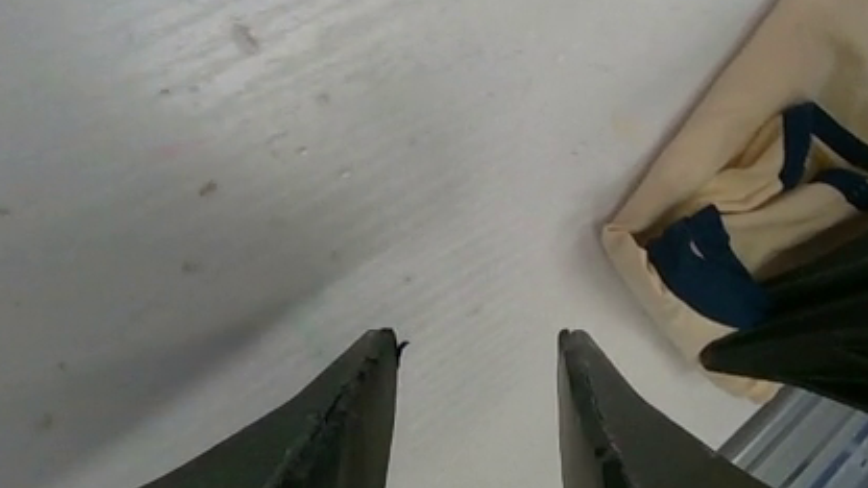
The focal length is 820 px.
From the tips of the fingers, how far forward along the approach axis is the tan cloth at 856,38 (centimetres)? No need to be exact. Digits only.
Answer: 13
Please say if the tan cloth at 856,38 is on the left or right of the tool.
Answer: right
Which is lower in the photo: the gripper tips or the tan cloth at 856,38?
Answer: the gripper tips
